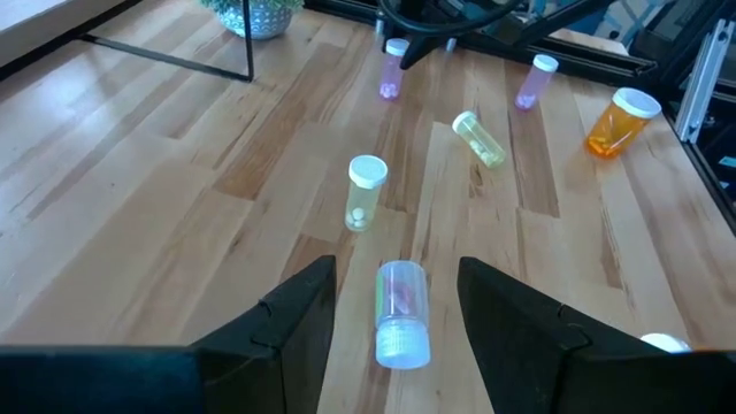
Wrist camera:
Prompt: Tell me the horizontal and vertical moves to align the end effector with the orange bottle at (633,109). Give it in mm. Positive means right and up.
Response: (+256, +23)

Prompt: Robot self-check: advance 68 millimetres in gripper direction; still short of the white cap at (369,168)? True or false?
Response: true

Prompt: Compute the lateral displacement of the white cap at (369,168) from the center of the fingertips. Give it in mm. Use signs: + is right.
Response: -11

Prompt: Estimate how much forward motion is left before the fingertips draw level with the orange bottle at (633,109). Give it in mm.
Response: 293

